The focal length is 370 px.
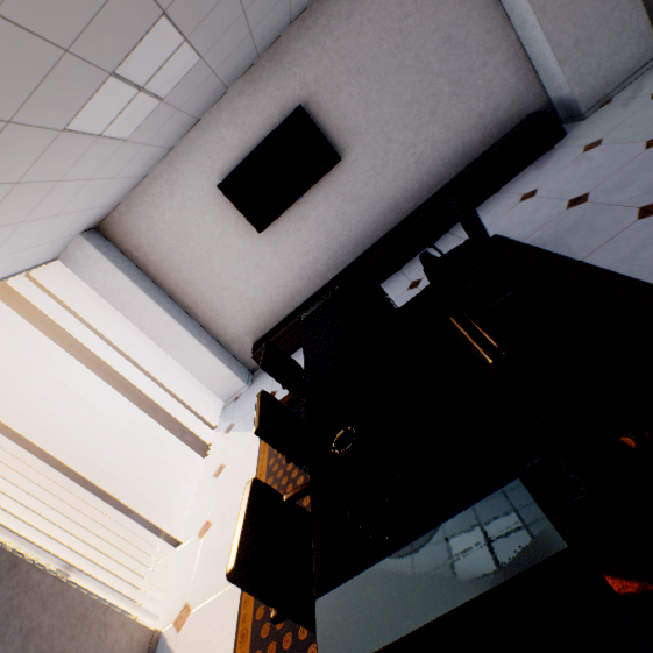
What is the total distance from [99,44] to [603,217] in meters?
3.63

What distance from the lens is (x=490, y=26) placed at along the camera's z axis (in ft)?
14.4

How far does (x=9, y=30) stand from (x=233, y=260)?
3.72 meters

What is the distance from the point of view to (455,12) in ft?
14.1

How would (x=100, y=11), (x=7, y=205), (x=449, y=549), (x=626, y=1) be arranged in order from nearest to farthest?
(x=449, y=549) → (x=100, y=11) → (x=7, y=205) → (x=626, y=1)

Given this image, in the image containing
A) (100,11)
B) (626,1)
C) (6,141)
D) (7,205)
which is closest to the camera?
(100,11)

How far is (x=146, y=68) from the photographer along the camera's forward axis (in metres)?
2.55

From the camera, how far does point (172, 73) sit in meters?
2.94

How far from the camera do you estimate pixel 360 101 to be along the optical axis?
458 centimetres

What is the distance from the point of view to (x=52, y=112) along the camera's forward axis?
2.16 metres

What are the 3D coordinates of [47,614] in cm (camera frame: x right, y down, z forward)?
(-183, 187, 240)

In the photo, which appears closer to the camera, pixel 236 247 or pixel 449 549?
pixel 449 549

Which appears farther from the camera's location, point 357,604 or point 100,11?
point 100,11

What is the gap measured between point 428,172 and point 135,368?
16.0 ft

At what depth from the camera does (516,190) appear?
14.3ft

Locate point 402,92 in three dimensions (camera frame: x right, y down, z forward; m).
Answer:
(0.92, -2.89, 4.58)

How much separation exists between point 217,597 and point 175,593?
65 centimetres

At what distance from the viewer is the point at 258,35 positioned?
3706mm

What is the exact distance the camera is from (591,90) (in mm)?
4389

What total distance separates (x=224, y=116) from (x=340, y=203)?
1790 mm

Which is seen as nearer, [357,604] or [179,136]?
[357,604]

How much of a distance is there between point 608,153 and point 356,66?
2.86 m

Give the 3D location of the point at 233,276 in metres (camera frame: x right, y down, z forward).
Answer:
(-1.35, -0.73, 5.29)
